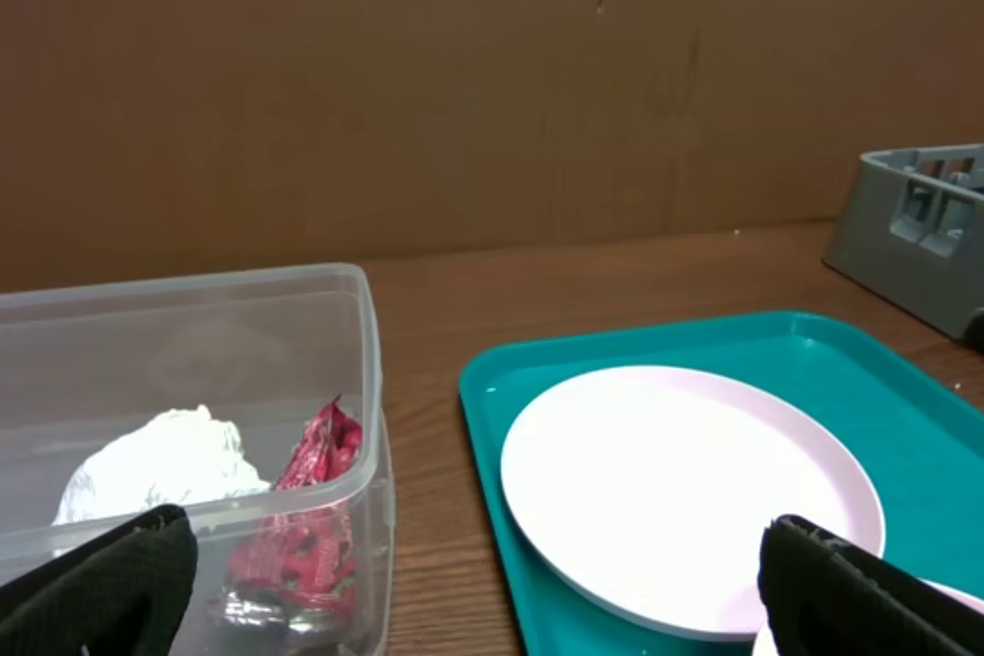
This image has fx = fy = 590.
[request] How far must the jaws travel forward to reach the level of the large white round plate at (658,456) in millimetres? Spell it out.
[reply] two hundred four millimetres
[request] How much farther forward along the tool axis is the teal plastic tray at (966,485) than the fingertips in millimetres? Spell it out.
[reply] one hundred seventy-nine millimetres
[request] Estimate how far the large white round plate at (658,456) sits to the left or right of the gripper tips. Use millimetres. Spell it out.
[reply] right by one hundred three millimetres
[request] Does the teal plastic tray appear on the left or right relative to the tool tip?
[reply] right
